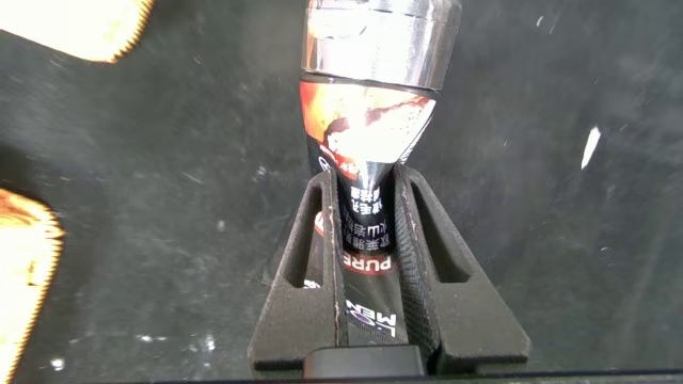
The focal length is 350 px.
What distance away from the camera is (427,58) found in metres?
0.091

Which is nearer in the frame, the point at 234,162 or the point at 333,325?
the point at 333,325

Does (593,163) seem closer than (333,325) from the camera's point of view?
No

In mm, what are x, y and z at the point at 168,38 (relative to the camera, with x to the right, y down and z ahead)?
(-102, -93, 209)

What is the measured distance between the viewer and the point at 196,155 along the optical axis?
0.201 metres

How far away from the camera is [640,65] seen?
18.5 cm

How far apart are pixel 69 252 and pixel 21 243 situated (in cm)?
2.5

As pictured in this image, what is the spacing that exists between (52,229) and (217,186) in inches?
3.91

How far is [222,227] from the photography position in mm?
196

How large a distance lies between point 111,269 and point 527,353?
0.215 m

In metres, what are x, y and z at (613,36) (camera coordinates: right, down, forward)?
(0.153, -0.085, 0.188)

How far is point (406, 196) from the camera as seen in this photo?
98 mm

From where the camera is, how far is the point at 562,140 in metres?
0.185

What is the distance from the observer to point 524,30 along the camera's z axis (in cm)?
19.2

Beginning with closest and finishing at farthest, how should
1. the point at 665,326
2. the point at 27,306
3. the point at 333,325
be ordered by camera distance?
the point at 333,325 → the point at 665,326 → the point at 27,306

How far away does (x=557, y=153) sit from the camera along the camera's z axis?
185 mm

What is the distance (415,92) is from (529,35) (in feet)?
0.474
